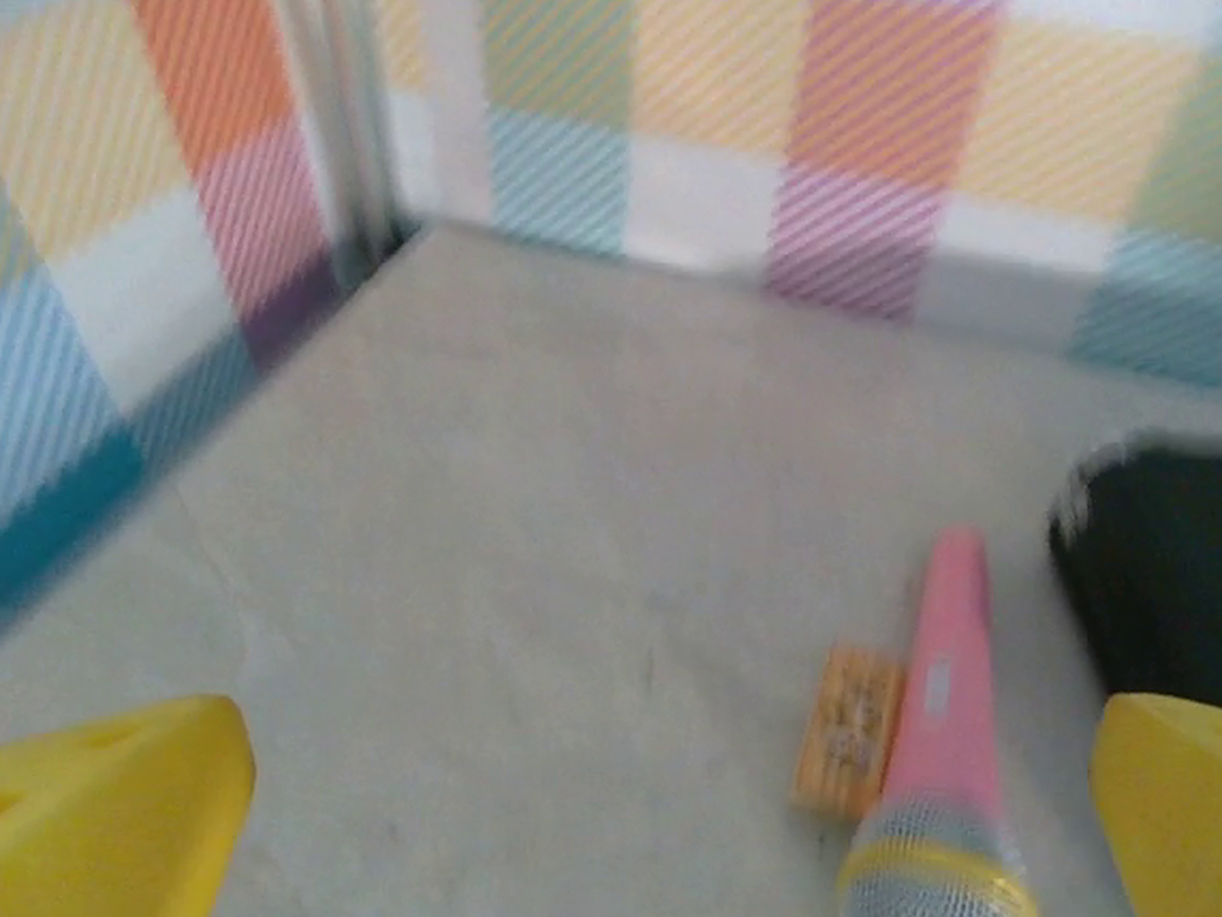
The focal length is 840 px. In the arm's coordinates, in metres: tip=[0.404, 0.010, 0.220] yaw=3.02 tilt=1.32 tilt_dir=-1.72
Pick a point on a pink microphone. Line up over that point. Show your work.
Pink microphone: at (930, 868)
Where the gripper would land: below the image
Gap right in the image: about 0.081 m
Gap up in the image: about 0.041 m
Image right, in the arm's axes = (cos(yaw), sin(yaw)) = (cos(3.02), sin(3.02)) = (-0.993, 0.121)
Image up, in the arm's axes = (-sin(yaw), cos(yaw)) = (-0.121, -0.993)
Move = gap right * image right + gap up * image up = 0.081 * (-0.993, 0.121) + 0.041 * (-0.121, -0.993) = (-0.085, -0.031) m
Goal = tip + move = (0.404, 0.010) + (-0.085, -0.031) = (0.319, -0.021) m
Length of the move = sqrt((-0.085)^2 + (-0.031)^2) = 0.090 m
Lined up already (within 0.02 m)? 0.090 >= 0.02, so no
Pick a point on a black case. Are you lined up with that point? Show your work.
Black case: at (1205, 558)
Where the gripper would land: below the image
Gap right in the image: about 0.184 m
Gap up in the image: about 0.128 m
Image right, in the arm's axes = (cos(yaw), sin(yaw)) = (cos(3.02), sin(3.02)) = (-0.993, 0.121)
Image up, in the arm's axes = (-sin(yaw), cos(yaw)) = (-0.121, -0.993)
Move = gap right * image right + gap up * image up = 0.184 * (-0.993, 0.121) + 0.128 * (-0.121, -0.993) = (-0.198, -0.105) m
Goal = tip + move = (0.404, 0.010) + (-0.198, -0.105) = (0.206, -0.095) m
Length of the move = sqrt((-0.198)^2 + (-0.105)^2) = 0.224 m
Lined up (within 0.02 m)? 0.224 >= 0.02, so no
